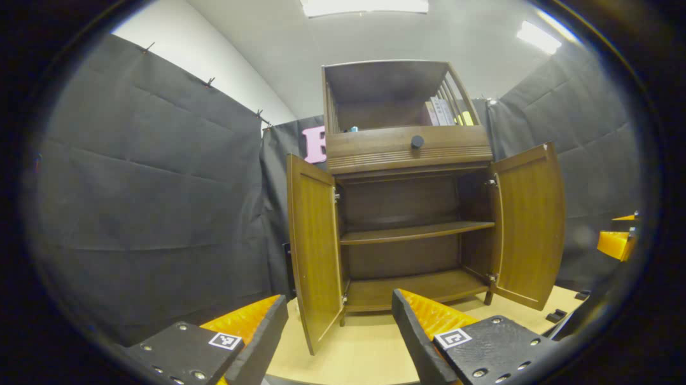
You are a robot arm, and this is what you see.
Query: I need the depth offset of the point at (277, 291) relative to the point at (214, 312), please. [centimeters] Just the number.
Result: 58.2
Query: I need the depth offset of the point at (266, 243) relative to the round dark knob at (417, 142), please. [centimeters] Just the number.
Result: 88.8
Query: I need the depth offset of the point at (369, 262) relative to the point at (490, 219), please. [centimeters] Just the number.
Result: 30.2
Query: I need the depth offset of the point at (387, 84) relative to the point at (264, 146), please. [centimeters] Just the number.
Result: -71.8
